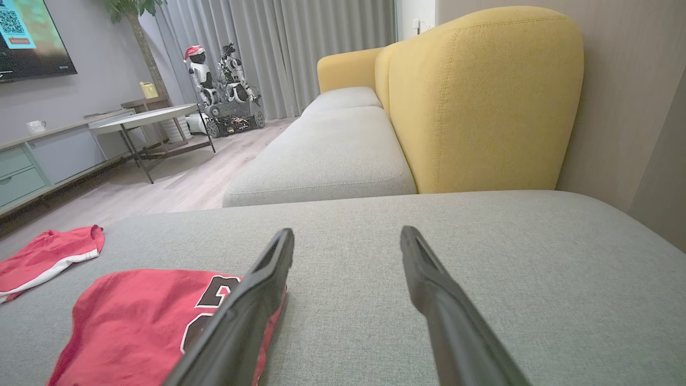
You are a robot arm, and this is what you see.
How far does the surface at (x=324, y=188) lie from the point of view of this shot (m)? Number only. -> 0.71
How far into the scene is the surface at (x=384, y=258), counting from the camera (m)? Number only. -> 0.35
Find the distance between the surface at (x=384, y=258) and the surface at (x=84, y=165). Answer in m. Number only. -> 2.77
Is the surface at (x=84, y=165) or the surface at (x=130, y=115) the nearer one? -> surface at (x=84, y=165)
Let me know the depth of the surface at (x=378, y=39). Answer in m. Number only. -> 3.33
